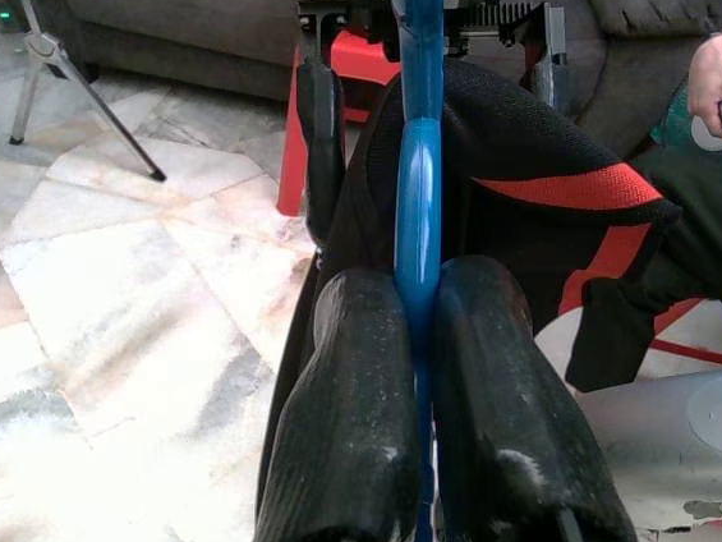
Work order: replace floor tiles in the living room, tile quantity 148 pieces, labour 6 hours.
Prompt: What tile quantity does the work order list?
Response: The work order lists 148 pieces.

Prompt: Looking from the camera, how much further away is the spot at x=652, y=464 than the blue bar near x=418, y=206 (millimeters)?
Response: 203 millimetres

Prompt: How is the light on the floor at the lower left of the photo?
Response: It is very bright there, and the pale tiles look washed out.

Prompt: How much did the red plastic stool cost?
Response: Can't tell from the photo.

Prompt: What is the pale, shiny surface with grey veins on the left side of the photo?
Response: It is a floor of marble-look tiles.

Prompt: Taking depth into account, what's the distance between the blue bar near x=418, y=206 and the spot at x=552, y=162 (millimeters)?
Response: 51 millimetres

